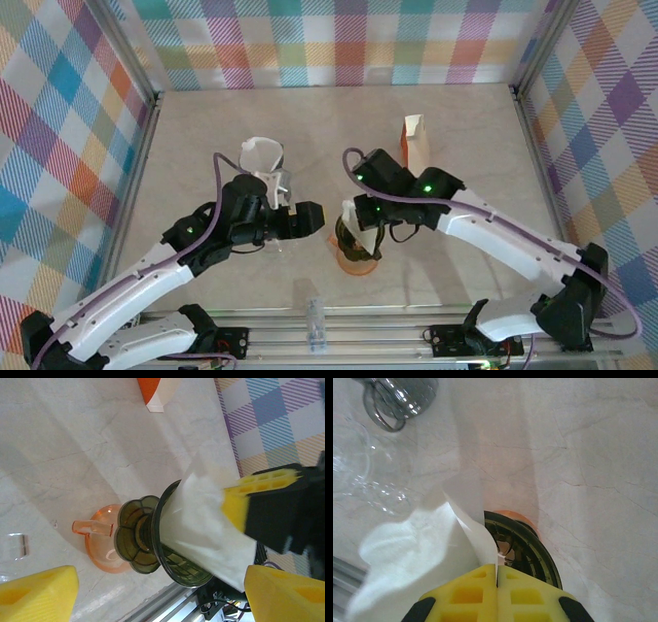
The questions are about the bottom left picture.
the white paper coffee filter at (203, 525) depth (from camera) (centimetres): 16.8
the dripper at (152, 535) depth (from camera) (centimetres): 16.9
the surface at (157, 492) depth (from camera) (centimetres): 40.0
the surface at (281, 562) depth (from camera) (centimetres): 68.4
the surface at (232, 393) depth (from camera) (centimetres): 69.9
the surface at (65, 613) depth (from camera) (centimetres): 8.3
